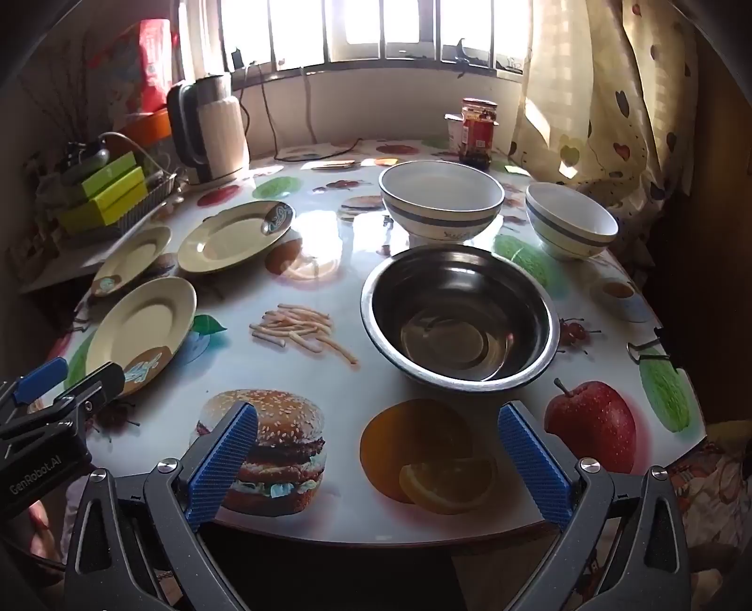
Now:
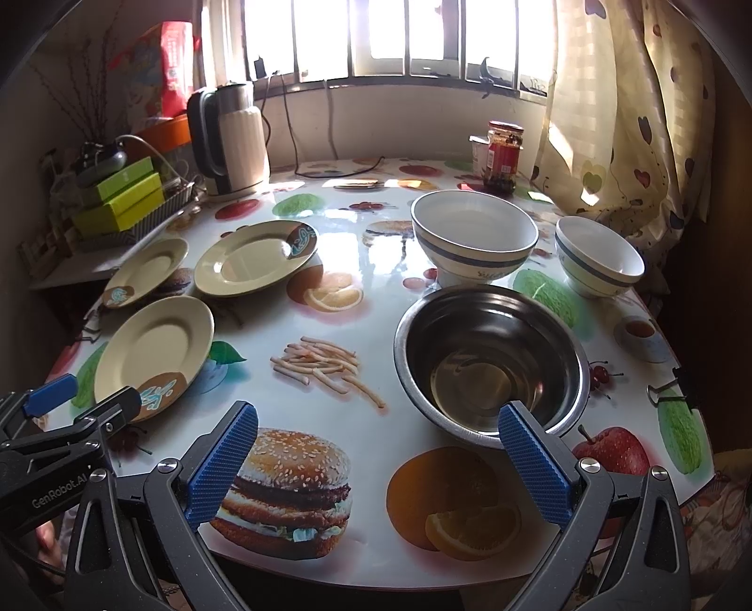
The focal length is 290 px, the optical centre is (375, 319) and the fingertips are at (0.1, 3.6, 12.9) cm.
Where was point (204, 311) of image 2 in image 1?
[187, 289]
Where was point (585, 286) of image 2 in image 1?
[558, 248]
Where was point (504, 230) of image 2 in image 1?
[470, 193]
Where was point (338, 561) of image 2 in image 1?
[314, 516]
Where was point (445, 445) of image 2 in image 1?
[416, 397]
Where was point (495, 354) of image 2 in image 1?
[464, 309]
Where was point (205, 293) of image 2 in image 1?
[188, 271]
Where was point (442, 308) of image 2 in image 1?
[409, 267]
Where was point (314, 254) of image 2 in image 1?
[290, 229]
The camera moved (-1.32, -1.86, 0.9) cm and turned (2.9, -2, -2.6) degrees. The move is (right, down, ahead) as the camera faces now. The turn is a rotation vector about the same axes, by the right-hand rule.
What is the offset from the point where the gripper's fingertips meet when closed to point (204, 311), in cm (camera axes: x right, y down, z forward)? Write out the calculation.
Same point in image 1: (187, 289)
Lens distortion: too large to triangulate
Estimated depth ≈ 23.4 cm
Right of the camera ≈ -15.9 cm
Down from the camera ≈ -0.8 cm
Offset = (right, down, depth) - fingertips = (-15.9, -0.8, 23.4) - (0.1, 3.6, 12.9) = (-16.0, -4.4, 10.5) cm
Is that point where the fingertips would close? no
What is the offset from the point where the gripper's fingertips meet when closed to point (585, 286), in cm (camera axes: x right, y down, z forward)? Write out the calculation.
Same point in image 1: (558, 248)
Lens distortion: too large to triangulate
Estimated depth ≈ 22.7 cm
Right of the camera ≈ 20.5 cm
Down from the camera ≈ -3.2 cm
Offset = (right, down, depth) - fingertips = (20.5, -3.2, 22.7) - (0.1, 3.6, 12.9) = (20.4, -6.8, 9.8) cm
Is that point where the fingertips would close? no
